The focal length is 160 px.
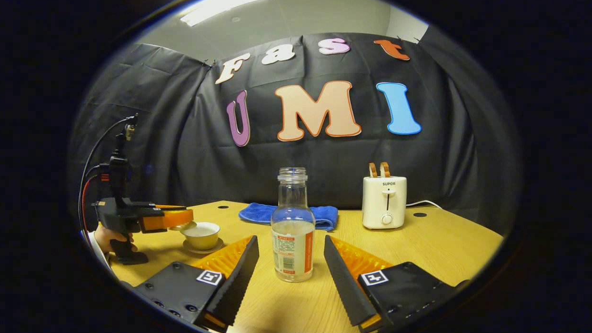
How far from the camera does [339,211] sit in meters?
0.562

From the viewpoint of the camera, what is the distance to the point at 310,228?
162 millimetres

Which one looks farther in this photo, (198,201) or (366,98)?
(198,201)

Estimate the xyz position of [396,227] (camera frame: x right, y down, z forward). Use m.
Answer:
(0.260, 0.174, 0.296)

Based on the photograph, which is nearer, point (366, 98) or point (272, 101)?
point (366, 98)

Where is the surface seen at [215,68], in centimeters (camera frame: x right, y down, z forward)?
(-72.2, -100.9, 94.2)

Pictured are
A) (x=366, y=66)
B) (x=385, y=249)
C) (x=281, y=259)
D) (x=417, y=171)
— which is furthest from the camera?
(x=366, y=66)

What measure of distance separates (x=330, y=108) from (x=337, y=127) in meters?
0.100

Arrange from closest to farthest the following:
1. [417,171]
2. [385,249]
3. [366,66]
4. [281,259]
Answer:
1. [281,259]
2. [385,249]
3. [417,171]
4. [366,66]

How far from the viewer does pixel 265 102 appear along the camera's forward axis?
69.1cm

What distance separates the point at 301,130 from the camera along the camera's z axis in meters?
0.613

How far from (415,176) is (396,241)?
1.126ft

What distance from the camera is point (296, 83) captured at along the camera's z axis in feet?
2.072

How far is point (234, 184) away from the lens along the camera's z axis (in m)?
0.786

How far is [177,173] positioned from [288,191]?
949 mm

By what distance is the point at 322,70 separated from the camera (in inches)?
23.02

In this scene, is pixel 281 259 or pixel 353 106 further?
pixel 353 106

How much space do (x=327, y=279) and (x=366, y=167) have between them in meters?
0.464

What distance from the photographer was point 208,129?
83.4 centimetres

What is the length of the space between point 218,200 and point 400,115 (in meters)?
1.056

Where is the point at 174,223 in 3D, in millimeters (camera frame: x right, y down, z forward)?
(-219, 113, 188)

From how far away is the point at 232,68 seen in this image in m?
0.862

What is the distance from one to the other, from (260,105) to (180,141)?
603mm
